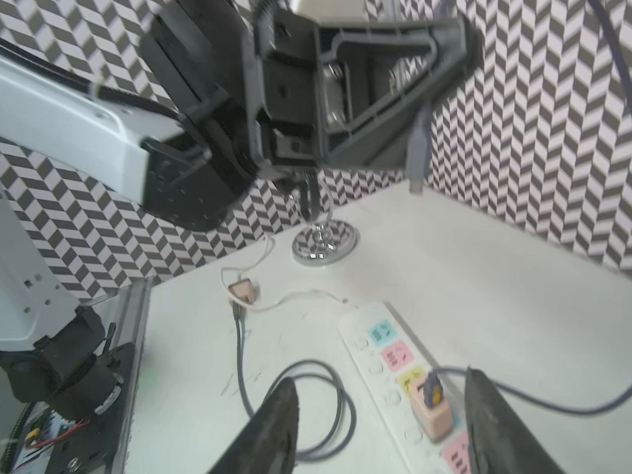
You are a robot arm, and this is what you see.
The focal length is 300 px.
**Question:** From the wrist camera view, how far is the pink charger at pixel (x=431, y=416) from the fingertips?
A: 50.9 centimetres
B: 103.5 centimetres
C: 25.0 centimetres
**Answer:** C

